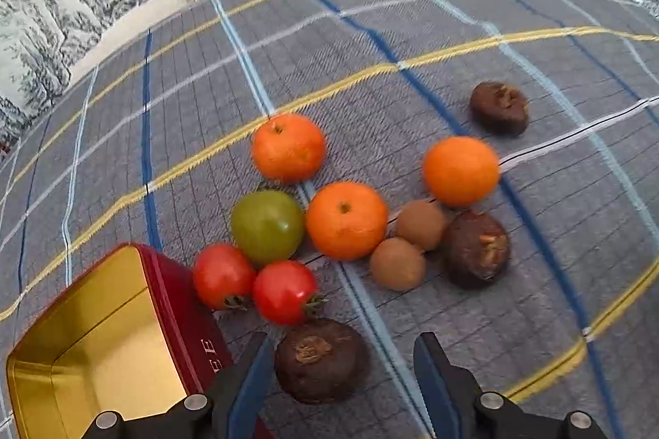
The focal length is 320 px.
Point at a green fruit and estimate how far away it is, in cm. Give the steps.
Position in the image: (267, 220)
Edges: (232, 235), (303, 216)
Apparent size = sqrt((303 - 232)^2 + (235 - 216)^2) = 73 px
True size: about 3.5 cm
Distance = focal length * true size / apparent size = 320 * 3.5 / 73 = 15.3 cm
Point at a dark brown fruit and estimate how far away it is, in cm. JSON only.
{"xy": [321, 358], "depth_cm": 12.4}
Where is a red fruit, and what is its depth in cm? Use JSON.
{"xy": [223, 274], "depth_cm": 14.3}
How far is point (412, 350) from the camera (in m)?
0.15
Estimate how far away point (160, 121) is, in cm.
22.6
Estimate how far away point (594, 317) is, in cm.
13.6
